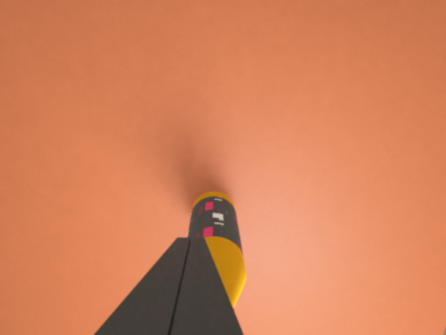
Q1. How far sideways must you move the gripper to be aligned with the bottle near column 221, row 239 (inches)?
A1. right by 0.6 inches

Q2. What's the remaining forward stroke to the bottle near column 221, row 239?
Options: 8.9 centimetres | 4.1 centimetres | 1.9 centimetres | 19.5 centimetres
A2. 8.9 centimetres

